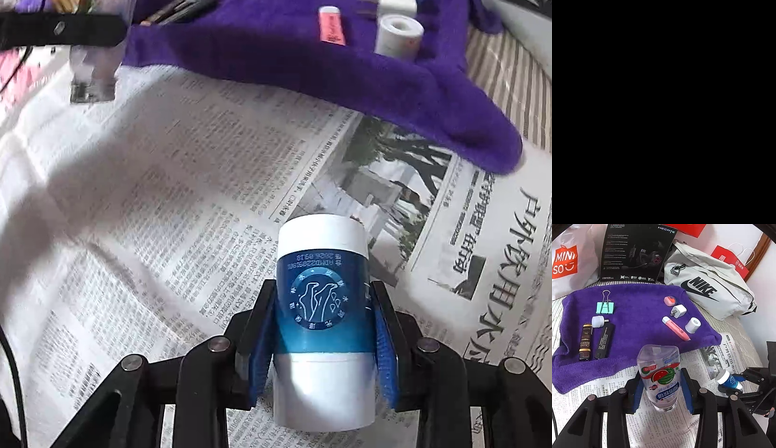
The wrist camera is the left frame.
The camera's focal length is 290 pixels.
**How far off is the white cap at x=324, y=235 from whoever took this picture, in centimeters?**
9.8 cm or so.

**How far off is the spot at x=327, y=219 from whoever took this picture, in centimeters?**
10.1 cm or so.

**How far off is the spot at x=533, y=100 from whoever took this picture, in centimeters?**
14.4 cm or so.

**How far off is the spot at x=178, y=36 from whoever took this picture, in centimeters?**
17.1 cm or so.

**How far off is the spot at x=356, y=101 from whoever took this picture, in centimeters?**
15.1 cm or so.

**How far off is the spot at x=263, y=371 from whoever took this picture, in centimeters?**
8.2 cm or so.

